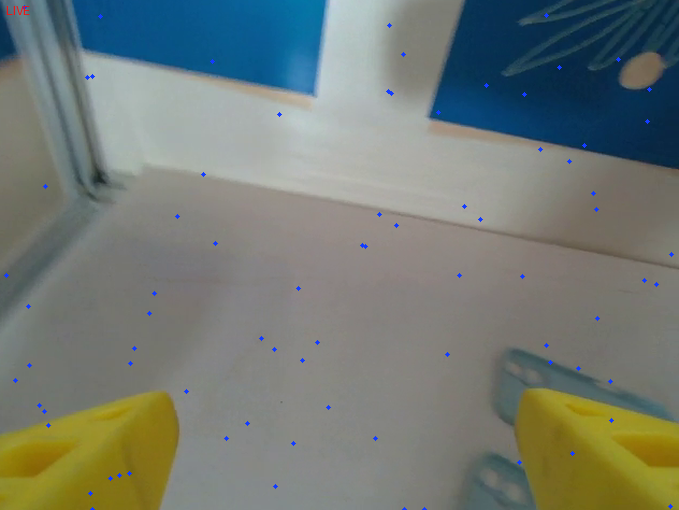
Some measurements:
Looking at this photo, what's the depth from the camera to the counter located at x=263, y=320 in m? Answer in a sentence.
From the look of it, the counter located at x=263, y=320 is 0.381 metres from the camera.

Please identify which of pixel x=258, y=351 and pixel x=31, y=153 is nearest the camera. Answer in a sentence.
Looking at pixel x=258, y=351 and pixel x=31, y=153, what sits nearer the lens is pixel x=258, y=351.

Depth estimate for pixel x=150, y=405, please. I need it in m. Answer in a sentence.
Pixel x=150, y=405 appears at a camera distance of 0.084 metres.

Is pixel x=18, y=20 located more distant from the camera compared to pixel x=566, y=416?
Yes.

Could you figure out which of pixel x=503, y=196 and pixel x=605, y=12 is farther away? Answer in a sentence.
Between pixel x=503, y=196 and pixel x=605, y=12, the more distant from the lens is pixel x=503, y=196.

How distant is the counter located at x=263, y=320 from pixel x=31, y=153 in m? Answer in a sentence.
The 3D distance between pixel x=31, y=153 and the counter located at x=263, y=320 comes to 0.317 metres.

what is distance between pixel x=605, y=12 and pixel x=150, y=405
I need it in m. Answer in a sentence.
The estimated distance from pixel x=150, y=405 to pixel x=605, y=12 is 0.481 metres.

